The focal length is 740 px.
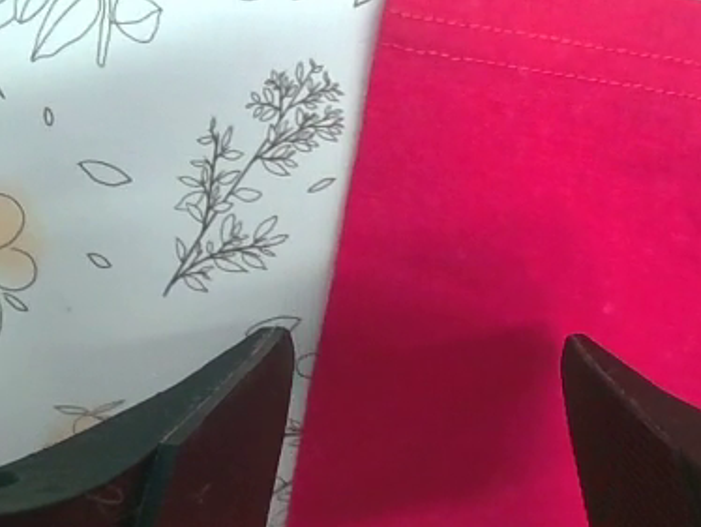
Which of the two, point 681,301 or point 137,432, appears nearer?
point 137,432

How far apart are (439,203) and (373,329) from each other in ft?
0.097

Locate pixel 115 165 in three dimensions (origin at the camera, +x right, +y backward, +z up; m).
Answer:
(-0.046, -0.150, 0.019)

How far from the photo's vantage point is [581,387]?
124 mm

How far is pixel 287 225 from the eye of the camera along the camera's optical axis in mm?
152

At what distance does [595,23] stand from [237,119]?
7.5 cm

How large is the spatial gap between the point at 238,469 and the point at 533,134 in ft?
0.282

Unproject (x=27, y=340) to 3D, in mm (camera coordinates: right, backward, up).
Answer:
(-65, -155, -15)

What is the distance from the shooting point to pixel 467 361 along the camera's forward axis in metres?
0.155

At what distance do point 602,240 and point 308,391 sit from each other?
0.228 feet

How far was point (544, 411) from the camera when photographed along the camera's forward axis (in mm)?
157

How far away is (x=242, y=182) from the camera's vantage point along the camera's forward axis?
150mm

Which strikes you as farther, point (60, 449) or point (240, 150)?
point (240, 150)

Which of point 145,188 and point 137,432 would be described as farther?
point 145,188

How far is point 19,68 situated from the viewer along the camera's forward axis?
147 millimetres

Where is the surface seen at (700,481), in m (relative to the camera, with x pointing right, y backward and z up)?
(0.036, -0.073, -0.023)

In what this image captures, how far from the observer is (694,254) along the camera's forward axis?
15.1cm

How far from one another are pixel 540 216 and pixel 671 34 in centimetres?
4.6

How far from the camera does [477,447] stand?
15.8 centimetres

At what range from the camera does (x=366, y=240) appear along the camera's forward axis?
15.1cm

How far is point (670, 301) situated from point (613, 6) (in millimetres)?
63
